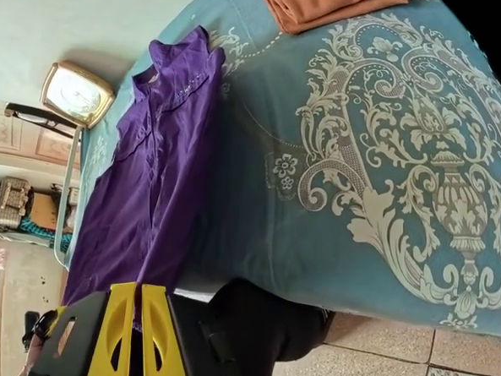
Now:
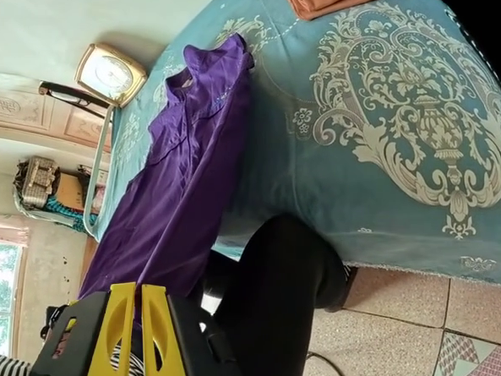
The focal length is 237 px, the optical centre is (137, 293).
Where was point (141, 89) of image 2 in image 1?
[109, 109]
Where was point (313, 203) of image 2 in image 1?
[292, 282]
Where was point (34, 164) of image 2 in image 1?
[6, 185]
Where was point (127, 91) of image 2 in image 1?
[94, 111]
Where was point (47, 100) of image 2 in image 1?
[15, 121]
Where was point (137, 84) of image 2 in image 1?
[104, 103]
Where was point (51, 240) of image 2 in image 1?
[27, 260]
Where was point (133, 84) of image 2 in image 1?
[100, 103]
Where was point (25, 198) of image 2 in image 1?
out of view
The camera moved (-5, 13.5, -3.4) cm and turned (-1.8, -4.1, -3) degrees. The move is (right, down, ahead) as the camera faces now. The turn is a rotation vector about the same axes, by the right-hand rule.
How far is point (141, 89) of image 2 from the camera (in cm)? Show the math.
Same point in image 1: (109, 109)
Lens distortion: too large to triangulate
Depth ≈ 108.6 cm
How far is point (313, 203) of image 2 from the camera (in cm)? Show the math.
Same point in image 1: (292, 282)
Lens distortion: too large to triangulate
Depth ≈ 31.7 cm
